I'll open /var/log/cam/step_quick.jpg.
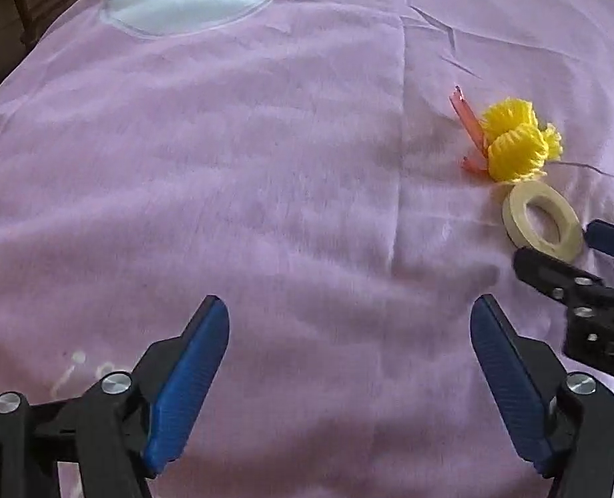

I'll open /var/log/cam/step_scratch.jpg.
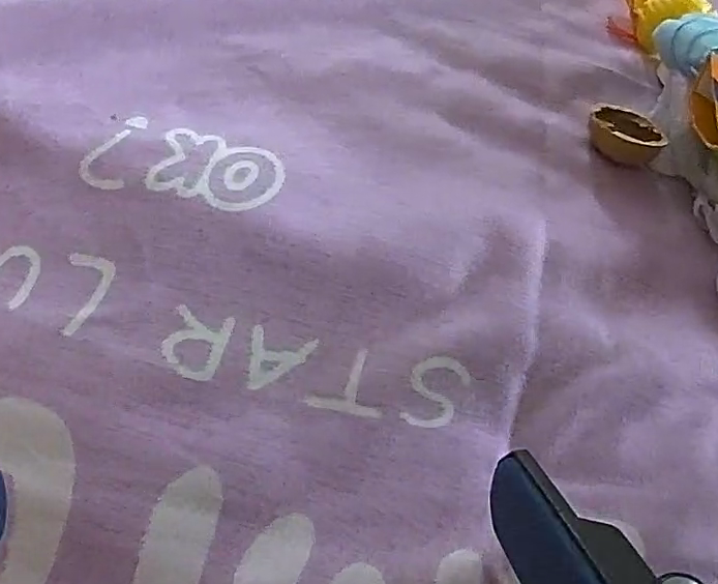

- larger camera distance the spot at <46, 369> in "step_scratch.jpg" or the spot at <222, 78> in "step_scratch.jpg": the spot at <222, 78> in "step_scratch.jpg"
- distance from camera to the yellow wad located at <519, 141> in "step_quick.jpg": 19.8 centimeters
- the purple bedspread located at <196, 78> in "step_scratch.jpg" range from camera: 20.4 centimeters
